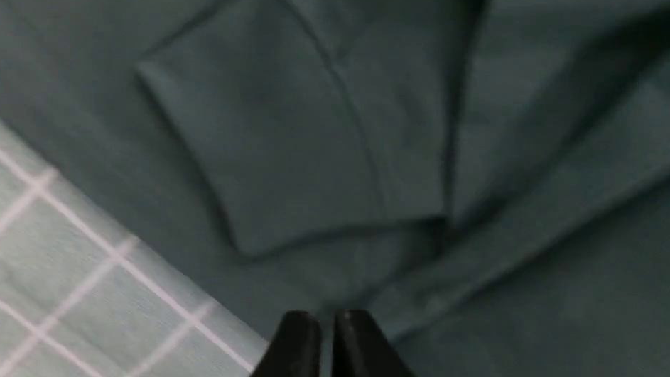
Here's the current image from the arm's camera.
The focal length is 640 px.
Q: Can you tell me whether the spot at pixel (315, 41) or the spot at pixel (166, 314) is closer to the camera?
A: The spot at pixel (315, 41).
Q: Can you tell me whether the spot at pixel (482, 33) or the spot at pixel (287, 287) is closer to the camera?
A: The spot at pixel (482, 33).
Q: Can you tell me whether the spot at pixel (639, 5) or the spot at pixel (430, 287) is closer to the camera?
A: The spot at pixel (639, 5).
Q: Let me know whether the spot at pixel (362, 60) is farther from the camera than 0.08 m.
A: Yes.
